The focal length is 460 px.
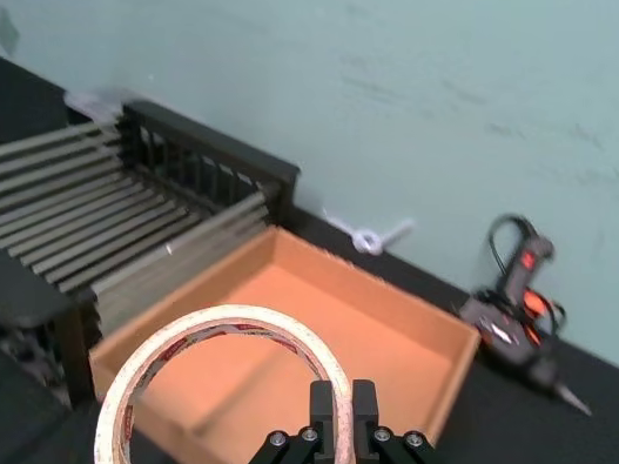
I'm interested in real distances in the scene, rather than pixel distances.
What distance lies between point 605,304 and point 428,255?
160mm

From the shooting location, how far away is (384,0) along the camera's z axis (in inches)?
15.54

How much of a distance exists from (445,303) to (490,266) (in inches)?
2.14

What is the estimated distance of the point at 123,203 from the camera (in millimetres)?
472

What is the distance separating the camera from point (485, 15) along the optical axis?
0.353m

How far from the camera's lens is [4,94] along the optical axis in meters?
0.678

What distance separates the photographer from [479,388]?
354 millimetres

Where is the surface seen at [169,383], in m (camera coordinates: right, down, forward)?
(-0.096, 0.104, 0.316)

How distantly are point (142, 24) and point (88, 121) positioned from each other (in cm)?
13.8

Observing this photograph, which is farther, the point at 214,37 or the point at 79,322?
the point at 214,37

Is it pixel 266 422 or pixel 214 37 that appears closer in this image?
pixel 266 422

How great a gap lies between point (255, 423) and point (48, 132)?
1.609ft

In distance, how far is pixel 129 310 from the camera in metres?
0.304

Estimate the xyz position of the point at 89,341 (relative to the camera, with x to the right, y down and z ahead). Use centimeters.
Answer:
(-13.2, 6.6, 28.0)

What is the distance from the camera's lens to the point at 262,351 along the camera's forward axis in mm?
352

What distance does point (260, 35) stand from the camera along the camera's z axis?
485 millimetres

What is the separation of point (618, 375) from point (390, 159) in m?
0.280

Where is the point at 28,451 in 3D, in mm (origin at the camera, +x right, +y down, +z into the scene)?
(-163, 127, 266)

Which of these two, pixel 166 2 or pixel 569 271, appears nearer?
pixel 569 271

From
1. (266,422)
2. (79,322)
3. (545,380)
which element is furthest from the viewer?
(545,380)

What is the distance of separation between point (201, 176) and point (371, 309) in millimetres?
215

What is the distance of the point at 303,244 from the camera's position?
414 mm

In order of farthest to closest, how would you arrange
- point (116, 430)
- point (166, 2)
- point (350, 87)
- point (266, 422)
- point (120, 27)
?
1. point (120, 27)
2. point (166, 2)
3. point (350, 87)
4. point (266, 422)
5. point (116, 430)
